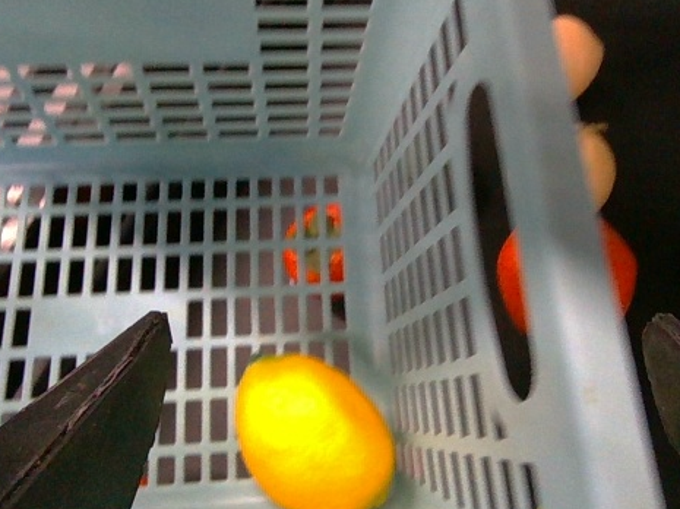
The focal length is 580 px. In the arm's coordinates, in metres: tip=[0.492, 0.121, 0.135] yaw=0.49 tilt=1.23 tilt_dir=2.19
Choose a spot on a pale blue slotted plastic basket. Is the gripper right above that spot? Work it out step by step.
Pale blue slotted plastic basket: pixel (576, 287)
Where the gripper would land: (500, 502)
Offset right in the image ~ 0.034 m
Offset up in the image ~ 0.035 m
Image right, in the arm's axes = (cos(yaw), sin(yaw)) = (cos(0.49), sin(0.49)) = (0.882, 0.471)
Image up, in the arm's axes = (-sin(yaw), cos(yaw)) = (-0.471, 0.882)
Move = offset right * image right + offset up * image up = 0.034 * (0.882, 0.471) + 0.035 * (-0.471, 0.882) = (0.014, 0.047) m
New position = tip + move = (0.492, 0.121) + (0.014, 0.047) = (0.506, 0.168) m
Distance to move = sqrt(0.014**2 + 0.047**2) = 0.049 m
Lined up (within 0.02 m)? 0.049 >= 0.02, so no
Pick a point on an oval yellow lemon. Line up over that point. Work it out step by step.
Oval yellow lemon: pixel (315, 439)
Where the gripper would land: (500, 502)
Offset right in the image ~ -0.083 m
Offset up in the image ~ 0.038 m
Image right, in the arm's axes = (cos(yaw), sin(yaw)) = (cos(0.49), sin(0.49)) = (0.882, 0.471)
Image up, in the arm's axes = (-sin(yaw), cos(yaw)) = (-0.471, 0.882)
Move = offset right * image right + offset up * image up = -0.083 * (0.882, 0.471) + 0.038 * (-0.471, 0.882) = (-0.091, -0.006) m
New position = tip + move = (0.492, 0.121) + (-0.091, -0.006) = (0.401, 0.115) m
Distance to move = sqrt((-0.091)**2 + (-0.006)**2) = 0.091 m
Lined up already (within 0.02 m)? 0.091 >= 0.02, so no
